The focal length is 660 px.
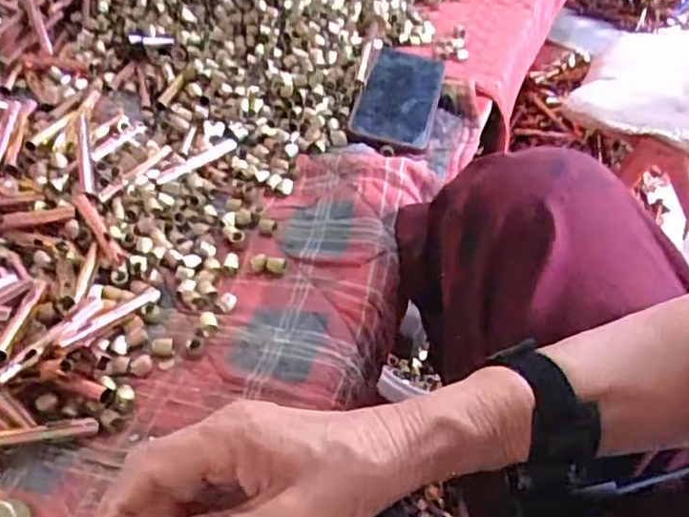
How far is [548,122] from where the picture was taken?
1121 millimetres

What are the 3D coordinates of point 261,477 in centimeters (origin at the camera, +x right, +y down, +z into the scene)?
(-3.6, 9.5, 28.3)

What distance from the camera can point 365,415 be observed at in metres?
0.311

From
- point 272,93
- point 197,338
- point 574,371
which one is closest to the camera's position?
point 574,371

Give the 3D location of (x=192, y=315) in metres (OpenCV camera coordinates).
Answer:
(-0.108, 0.041, 0.477)

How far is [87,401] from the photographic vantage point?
1.372ft

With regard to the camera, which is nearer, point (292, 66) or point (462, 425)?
point (462, 425)

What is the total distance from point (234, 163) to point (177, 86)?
12.6 cm

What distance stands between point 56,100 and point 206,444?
51.3 centimetres

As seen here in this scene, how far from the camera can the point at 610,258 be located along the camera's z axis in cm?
40.7

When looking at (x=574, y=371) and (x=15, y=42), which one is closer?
(x=574, y=371)

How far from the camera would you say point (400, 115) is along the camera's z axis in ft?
2.019

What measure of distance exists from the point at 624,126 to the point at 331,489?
85.9cm

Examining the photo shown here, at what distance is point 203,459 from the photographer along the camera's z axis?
27.5cm

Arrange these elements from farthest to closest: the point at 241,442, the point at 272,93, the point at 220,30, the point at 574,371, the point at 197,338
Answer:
the point at 220,30, the point at 272,93, the point at 197,338, the point at 574,371, the point at 241,442

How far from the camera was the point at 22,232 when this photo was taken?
21.12 inches

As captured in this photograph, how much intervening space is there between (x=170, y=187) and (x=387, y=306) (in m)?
0.214

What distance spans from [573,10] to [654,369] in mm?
1571

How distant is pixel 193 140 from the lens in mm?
614

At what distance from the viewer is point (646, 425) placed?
1.088 feet

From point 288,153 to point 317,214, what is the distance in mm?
86

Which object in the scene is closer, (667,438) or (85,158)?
(667,438)

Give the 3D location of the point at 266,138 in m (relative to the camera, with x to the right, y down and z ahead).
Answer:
(-0.070, -0.108, 0.614)
